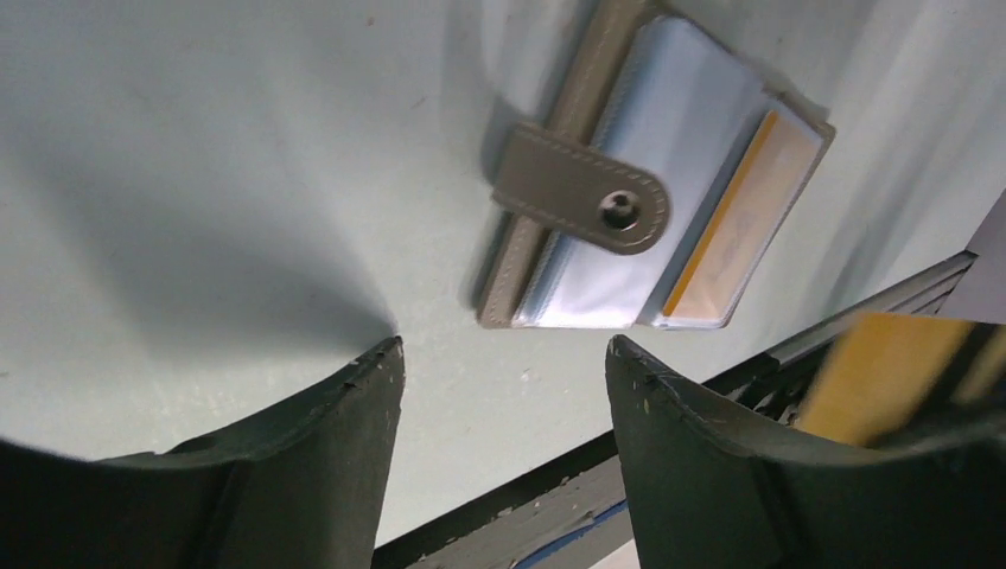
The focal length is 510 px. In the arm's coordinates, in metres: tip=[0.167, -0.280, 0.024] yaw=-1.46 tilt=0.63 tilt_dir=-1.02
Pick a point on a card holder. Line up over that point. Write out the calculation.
Card holder: at (612, 200)
Going straight down, the gripper lands at: (474, 323)
Error right in the image ≈ 0.026 m
Error up in the image ≈ 0.045 m
Image right, in the arm's axes = (cos(yaw), sin(yaw)) = (cos(-1.46), sin(-1.46)) = (0.111, -0.994)
Image up, in the arm's axes = (-sin(yaw), cos(yaw)) = (0.994, 0.111)
Move = error right × image right + error up × image up = 0.026 × (0.111, -0.994) + 0.045 × (0.994, 0.111) = (0.048, -0.021) m
Goal = tip + move = (0.167, -0.280) + (0.048, -0.021) = (0.215, -0.301) m
Length of the move = √(0.048² + (-0.021)²) = 0.052 m
Already lined up (within 0.02 m)? 0.052 ≥ 0.02, so no
